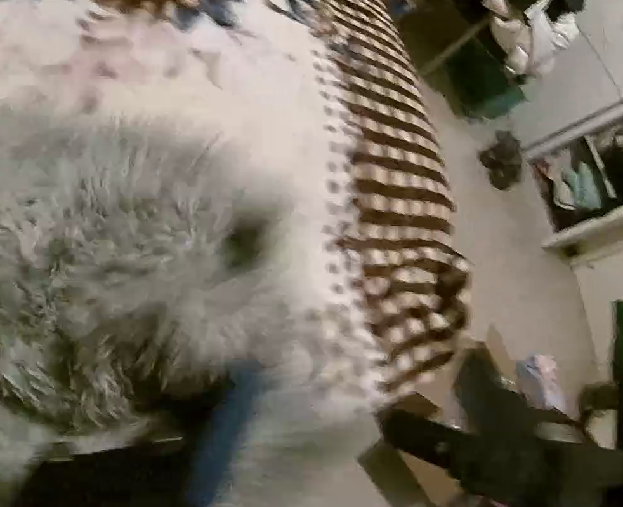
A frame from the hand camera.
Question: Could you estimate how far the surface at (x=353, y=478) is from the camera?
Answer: 1.004m.

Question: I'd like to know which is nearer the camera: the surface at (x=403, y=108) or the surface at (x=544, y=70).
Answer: The surface at (x=403, y=108).

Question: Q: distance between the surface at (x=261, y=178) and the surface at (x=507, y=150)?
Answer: 2.362m.

